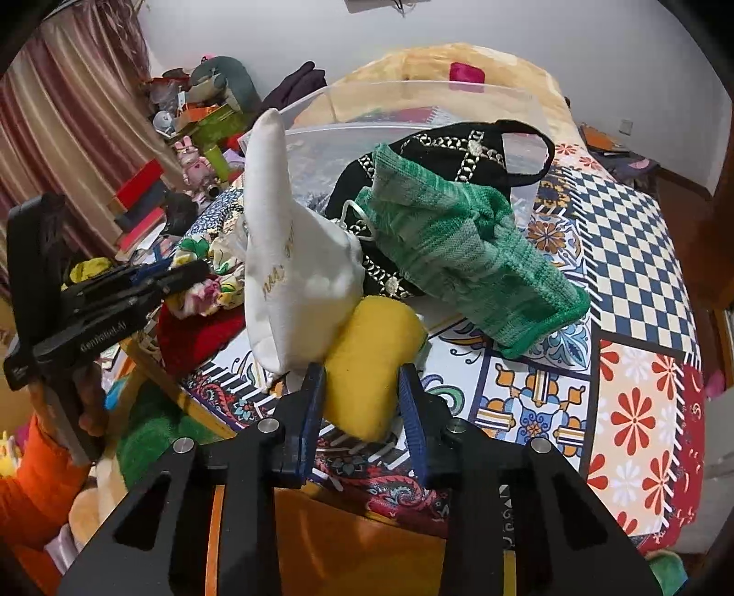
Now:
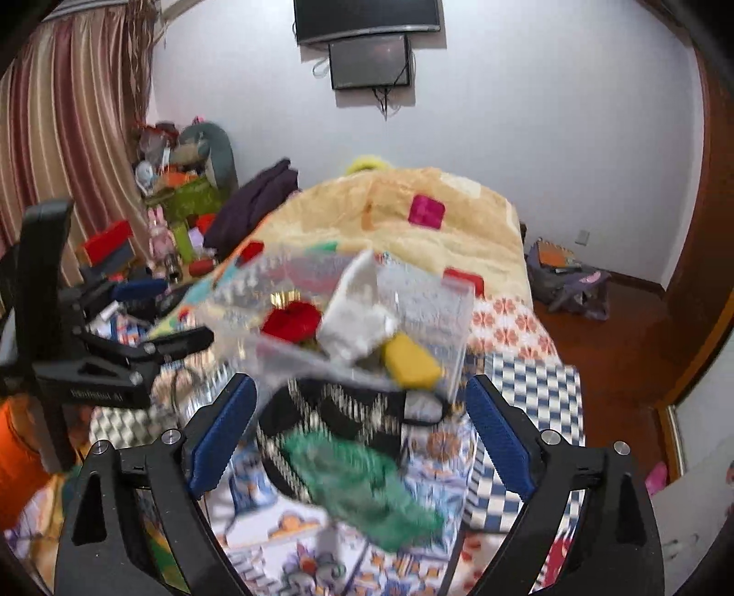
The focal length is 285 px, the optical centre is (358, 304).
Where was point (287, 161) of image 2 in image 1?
[311, 63]
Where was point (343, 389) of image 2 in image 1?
[429, 135]
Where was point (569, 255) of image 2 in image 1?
[615, 141]
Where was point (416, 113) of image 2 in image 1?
[434, 7]
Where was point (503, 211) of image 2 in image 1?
[543, 79]
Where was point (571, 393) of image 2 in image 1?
[651, 217]
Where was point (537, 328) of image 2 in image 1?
[602, 169]
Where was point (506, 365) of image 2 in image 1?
[584, 176]
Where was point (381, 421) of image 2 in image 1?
[483, 152]
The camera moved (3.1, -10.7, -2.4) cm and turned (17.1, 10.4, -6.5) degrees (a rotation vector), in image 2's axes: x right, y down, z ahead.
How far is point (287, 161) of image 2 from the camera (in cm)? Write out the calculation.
Same point in image 1: (311, 63)
Lens distortion: too large to triangulate
Depth by eye ≈ 98.9 cm
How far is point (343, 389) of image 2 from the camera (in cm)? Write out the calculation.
Same point in image 1: (429, 135)
Lens distortion: too large to triangulate
Depth by eye ≈ 18.9 cm
